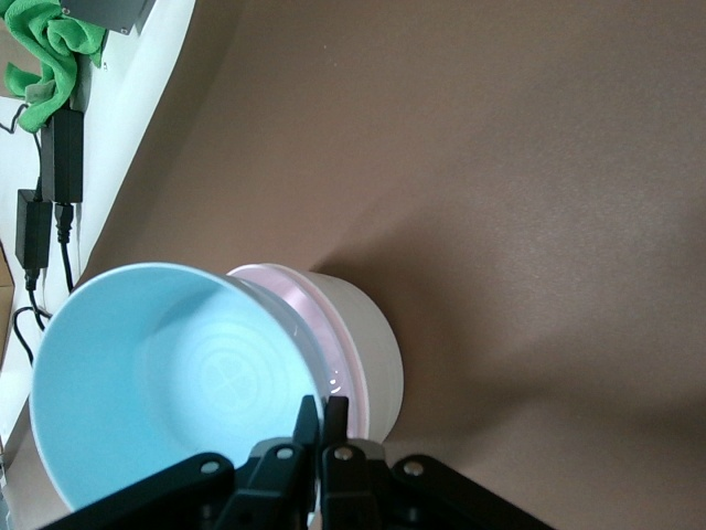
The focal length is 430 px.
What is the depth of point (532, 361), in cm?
18.1
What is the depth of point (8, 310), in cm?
84.6
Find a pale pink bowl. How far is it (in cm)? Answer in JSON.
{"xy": [318, 316], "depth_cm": 17.6}
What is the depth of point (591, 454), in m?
0.17
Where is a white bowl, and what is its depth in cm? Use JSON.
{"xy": [374, 331], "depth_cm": 20.3}
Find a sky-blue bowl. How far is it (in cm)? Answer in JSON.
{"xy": [166, 374], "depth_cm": 20.4}
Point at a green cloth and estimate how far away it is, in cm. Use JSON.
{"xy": [44, 39], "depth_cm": 46.2}
